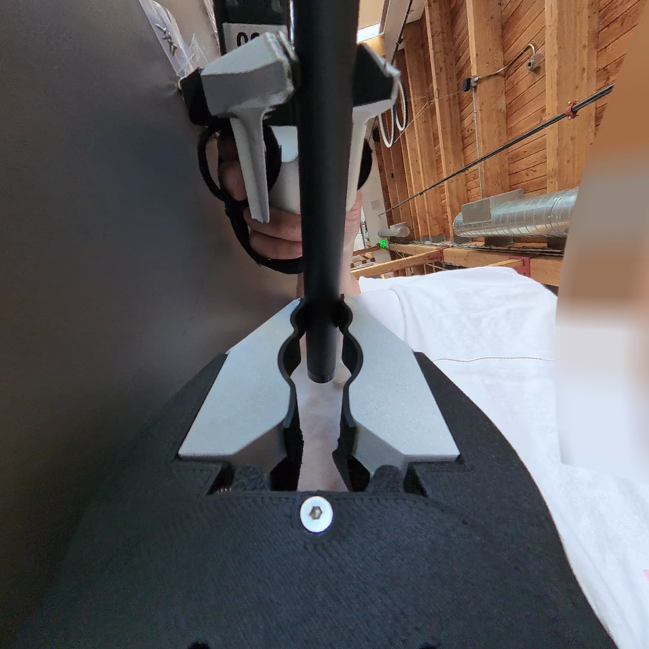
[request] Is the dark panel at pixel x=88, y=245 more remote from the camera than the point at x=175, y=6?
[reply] Nope.
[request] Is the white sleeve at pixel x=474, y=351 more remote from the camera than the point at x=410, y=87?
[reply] Nope.
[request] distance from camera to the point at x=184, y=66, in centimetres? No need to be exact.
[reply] Roughly 20 cm.
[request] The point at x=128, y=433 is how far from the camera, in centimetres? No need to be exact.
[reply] The point at x=128, y=433 sits about 9 cm away.
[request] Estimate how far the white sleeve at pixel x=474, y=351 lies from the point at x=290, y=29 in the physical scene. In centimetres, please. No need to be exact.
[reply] Just about 27 cm.
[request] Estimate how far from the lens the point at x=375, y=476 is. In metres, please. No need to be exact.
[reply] Estimated at 0.06 m.
